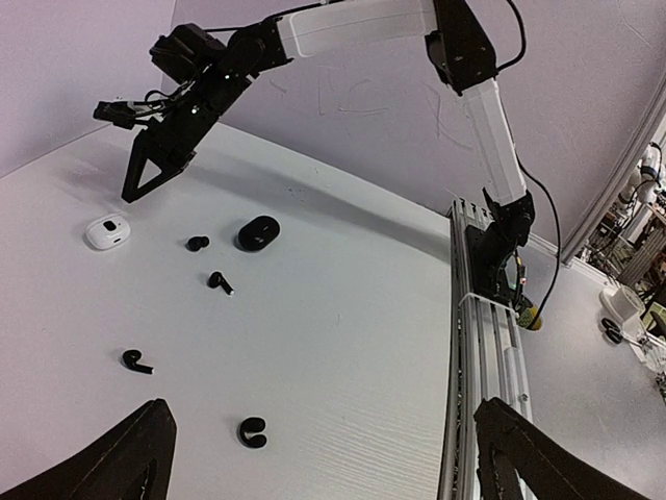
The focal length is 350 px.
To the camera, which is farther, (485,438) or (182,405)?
(182,405)

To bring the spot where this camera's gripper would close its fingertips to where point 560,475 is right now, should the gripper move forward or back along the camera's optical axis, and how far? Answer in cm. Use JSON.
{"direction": "back", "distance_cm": 4.1}

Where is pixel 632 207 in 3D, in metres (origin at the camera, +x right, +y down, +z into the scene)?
(2.134, -0.250, 1.793)

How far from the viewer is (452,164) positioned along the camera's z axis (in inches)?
27.07

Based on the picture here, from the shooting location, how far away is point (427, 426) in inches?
12.52

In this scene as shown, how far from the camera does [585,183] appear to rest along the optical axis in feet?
2.026

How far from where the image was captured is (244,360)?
0.323m

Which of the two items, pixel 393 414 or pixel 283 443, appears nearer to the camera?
pixel 283 443

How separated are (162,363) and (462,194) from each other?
65.1 cm

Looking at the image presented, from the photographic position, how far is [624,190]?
172.1 cm

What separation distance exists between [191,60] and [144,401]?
0.366m

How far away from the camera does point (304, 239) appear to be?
0.501 m

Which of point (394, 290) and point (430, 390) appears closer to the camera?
point (430, 390)

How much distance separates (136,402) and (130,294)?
0.410 feet

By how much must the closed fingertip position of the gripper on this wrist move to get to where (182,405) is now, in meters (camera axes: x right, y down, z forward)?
(-0.120, 0.086, 0.173)

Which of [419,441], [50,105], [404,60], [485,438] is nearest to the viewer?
[485,438]

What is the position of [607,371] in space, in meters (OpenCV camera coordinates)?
(0.491, 0.220, 0.448)

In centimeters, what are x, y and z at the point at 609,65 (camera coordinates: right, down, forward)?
(56.2, -35.1, 47.5)

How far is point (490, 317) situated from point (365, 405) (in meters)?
0.254

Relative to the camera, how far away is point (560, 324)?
20.17 inches

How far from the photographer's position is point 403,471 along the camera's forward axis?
0.273 meters

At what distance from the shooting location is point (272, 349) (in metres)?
0.343

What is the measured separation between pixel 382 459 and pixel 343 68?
2.153 feet

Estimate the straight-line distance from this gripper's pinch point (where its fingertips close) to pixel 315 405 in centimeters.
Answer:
23.6

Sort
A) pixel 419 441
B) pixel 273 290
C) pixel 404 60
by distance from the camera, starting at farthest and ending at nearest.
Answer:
pixel 404 60 → pixel 273 290 → pixel 419 441

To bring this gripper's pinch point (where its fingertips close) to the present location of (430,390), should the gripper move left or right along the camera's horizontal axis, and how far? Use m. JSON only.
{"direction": "right", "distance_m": 0.119}

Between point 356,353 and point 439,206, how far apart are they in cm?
47.4
